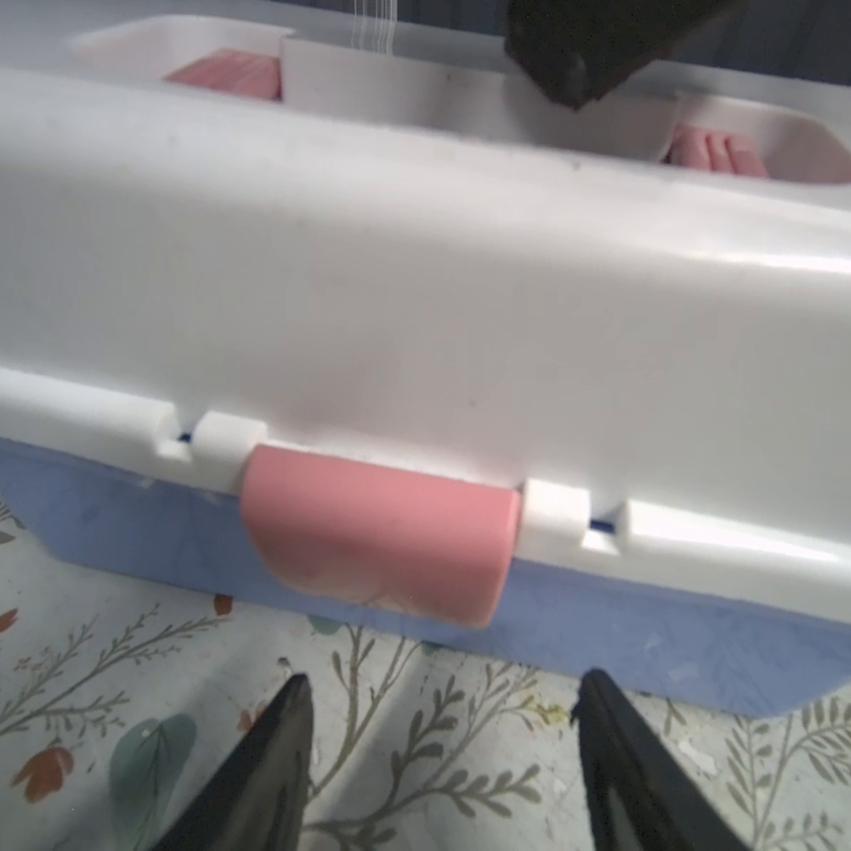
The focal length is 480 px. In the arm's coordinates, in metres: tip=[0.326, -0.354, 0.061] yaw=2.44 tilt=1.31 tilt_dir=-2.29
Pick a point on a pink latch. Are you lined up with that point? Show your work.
Pink latch: pixel (379, 544)
Going straight down, the gripper lands at: (431, 778)
Offset right in the picture ≈ -0.011 m
Offset up in the picture ≈ 0.010 m
Picture right, in the arm's axes = (cos(yaw), sin(yaw)) = (cos(2.44), sin(2.44)) = (-0.764, 0.645)
Picture up, in the arm's axes = (-sin(yaw), cos(yaw)) = (-0.645, -0.764)
Move = offset right × picture right + offset up × picture up = -0.011 × (-0.764, 0.645) + 0.010 × (-0.645, -0.764) = (0.002, -0.015) m
Goal = tip + move = (0.326, -0.354) + (0.002, -0.015) = (0.328, -0.369) m
Distance to move = √(0.002² + (-0.015)²) = 0.015 m
Lined up (within 0.02 m)? 0.015 < 0.02, so yes
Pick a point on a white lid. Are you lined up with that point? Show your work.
White lid: pixel (427, 295)
Going straight down, the gripper lands at: (431, 778)
Offset right in the picture ≈ -0.005 m
Offset up in the picture ≈ 0.026 m
Picture right, in the arm's axes = (cos(yaw), sin(yaw)) = (cos(2.44), sin(2.44)) = (-0.764, 0.645)
Picture up, in the arm's axes = (-sin(yaw), cos(yaw)) = (-0.645, -0.764)
Move = offset right × picture right + offset up × picture up = -0.005 × (-0.764, 0.645) + 0.026 × (-0.645, -0.764) = (-0.013, -0.023) m
Goal = tip + move = (0.326, -0.354) + (-0.013, -0.023) = (0.313, -0.377) m
Distance to move = √((-0.013)² + (-0.023)²) = 0.026 m
Lined up (within 0.02 m)? 0.026 ≥ 0.02, so no
